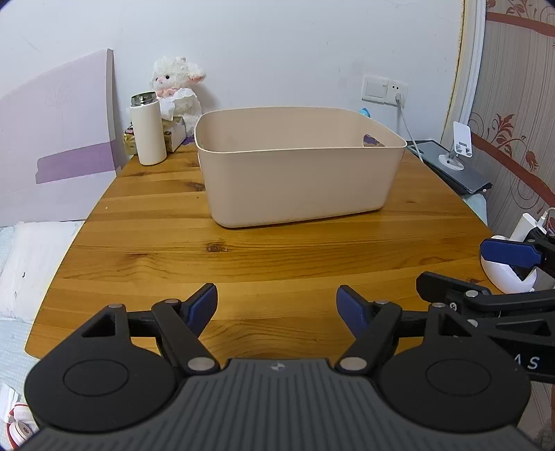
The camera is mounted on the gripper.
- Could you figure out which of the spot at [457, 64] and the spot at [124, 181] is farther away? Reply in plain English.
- Between the spot at [457, 64] and the spot at [124, 181], the greater distance from the camera belongs to the spot at [457, 64].
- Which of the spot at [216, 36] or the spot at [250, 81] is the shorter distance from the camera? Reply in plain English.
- Of the spot at [250, 81] and the spot at [216, 36], the one nearer the lens is the spot at [216, 36].
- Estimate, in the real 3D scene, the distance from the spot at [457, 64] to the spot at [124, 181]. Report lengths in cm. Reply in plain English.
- Taking depth into account, the spot at [457, 64] and the spot at [124, 181] are 113.4 cm apart.
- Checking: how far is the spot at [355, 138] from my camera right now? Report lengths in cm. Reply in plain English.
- The spot at [355, 138] appears at a camera distance of 46.8 cm.
